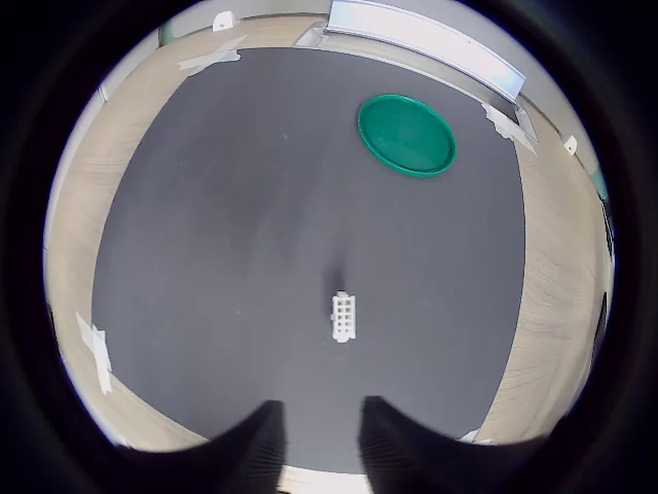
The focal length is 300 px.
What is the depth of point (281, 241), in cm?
18.8
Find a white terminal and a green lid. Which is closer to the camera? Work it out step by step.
White terminal: at (343, 316), depth ~ 16.6 cm
Green lid: at (401, 129), depth ~ 21.5 cm
Comparison: 16.6 < 21.5
Closer: white terminal
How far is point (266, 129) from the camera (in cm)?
20.6
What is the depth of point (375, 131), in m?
0.211
